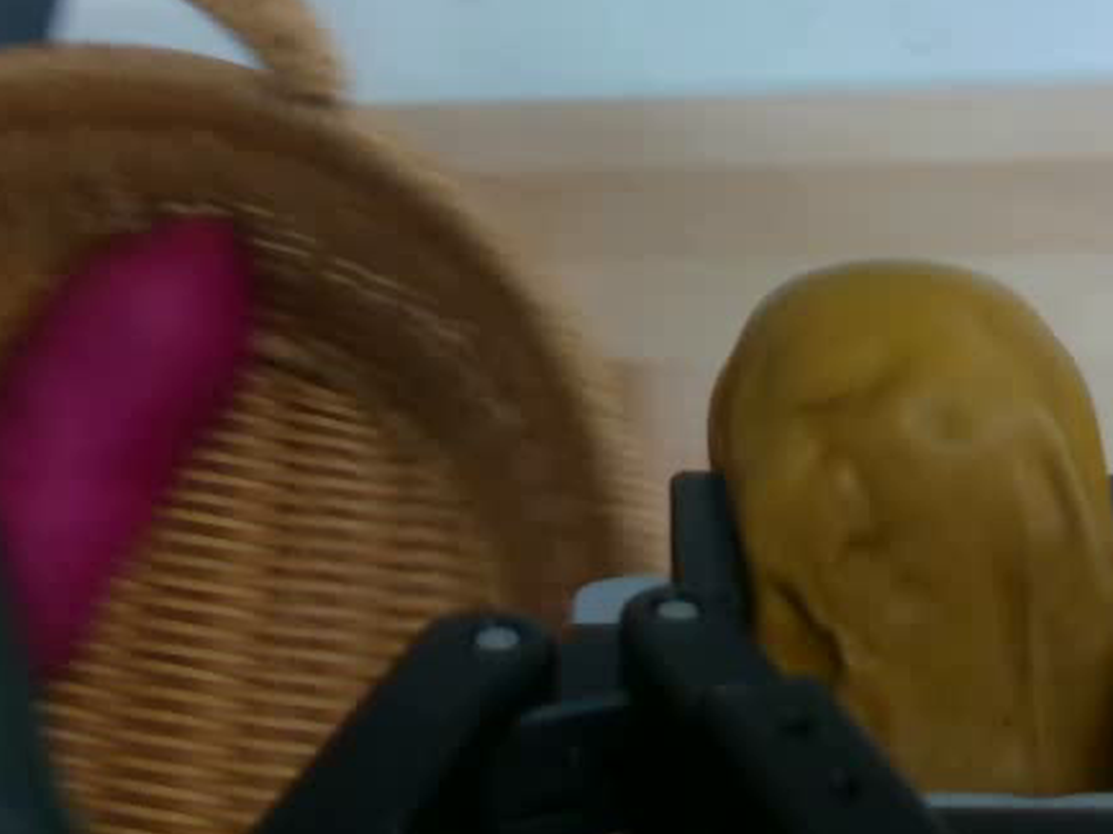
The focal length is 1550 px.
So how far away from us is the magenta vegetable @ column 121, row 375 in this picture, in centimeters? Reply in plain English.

The distance from the camera to the magenta vegetable @ column 121, row 375 is 35.2 cm.

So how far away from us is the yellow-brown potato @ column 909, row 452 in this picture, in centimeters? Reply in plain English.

The distance from the camera to the yellow-brown potato @ column 909, row 452 is 14.8 cm.

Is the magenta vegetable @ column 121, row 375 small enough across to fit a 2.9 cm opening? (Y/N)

N

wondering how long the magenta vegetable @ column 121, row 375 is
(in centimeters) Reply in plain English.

The actual length of the magenta vegetable @ column 121, row 375 is close to 9.0 cm.

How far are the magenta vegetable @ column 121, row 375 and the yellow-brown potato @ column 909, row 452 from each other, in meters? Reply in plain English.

As the crow flies, the magenta vegetable @ column 121, row 375 to the yellow-brown potato @ column 909, row 452 is 0.249 m.

